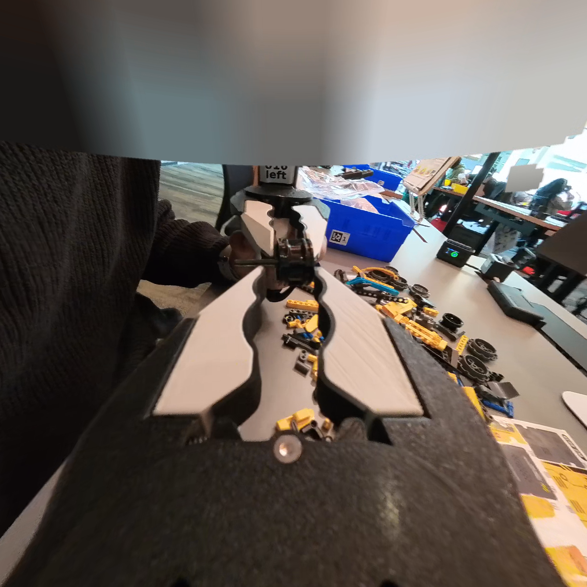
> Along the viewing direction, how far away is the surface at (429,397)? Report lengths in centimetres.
6.7 cm, roughly.
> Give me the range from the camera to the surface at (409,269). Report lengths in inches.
Roughly 22.7 in from the viewpoint.
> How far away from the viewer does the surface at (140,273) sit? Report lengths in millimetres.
The camera is 275 mm from the surface at (140,273).
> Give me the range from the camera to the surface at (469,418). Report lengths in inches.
Approximately 2.4 in.
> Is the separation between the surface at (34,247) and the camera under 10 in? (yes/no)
yes
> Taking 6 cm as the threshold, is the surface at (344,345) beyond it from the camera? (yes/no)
yes
